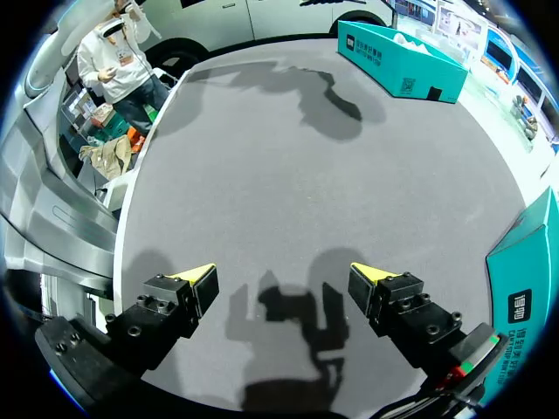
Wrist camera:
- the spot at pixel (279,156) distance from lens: 28 centimetres
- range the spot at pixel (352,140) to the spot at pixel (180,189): 30 centimetres
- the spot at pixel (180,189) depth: 28 centimetres
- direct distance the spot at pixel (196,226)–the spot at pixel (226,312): 13 centimetres
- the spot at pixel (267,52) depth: 56 centimetres
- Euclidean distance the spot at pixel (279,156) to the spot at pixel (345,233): 15 centimetres
